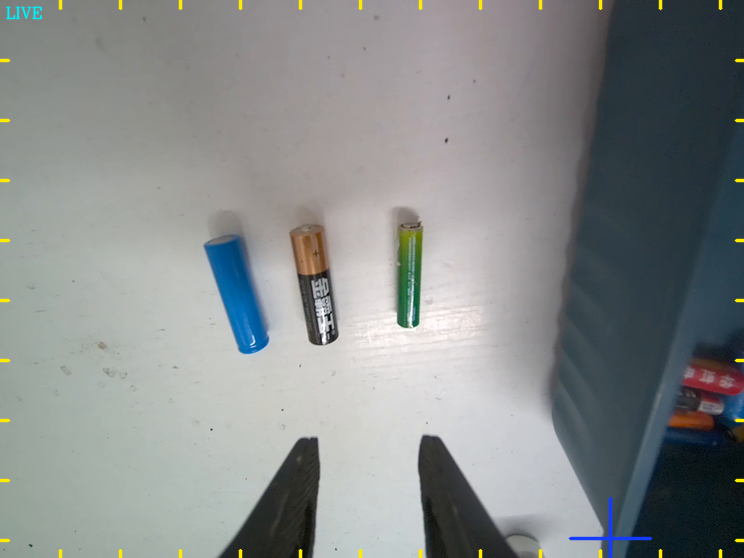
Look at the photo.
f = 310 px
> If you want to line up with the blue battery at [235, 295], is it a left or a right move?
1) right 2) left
2) left
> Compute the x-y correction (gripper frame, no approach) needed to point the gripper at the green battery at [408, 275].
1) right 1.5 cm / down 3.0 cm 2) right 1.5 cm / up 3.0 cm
2) right 1.5 cm / up 3.0 cm
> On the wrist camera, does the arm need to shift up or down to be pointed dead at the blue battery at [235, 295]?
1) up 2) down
1) up
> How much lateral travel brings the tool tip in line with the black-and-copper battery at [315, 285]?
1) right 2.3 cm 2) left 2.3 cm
2) left 2.3 cm
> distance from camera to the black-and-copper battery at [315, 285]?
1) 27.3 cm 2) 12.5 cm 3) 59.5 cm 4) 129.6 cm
2) 12.5 cm
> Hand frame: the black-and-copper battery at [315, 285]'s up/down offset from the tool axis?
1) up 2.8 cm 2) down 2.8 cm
1) up 2.8 cm
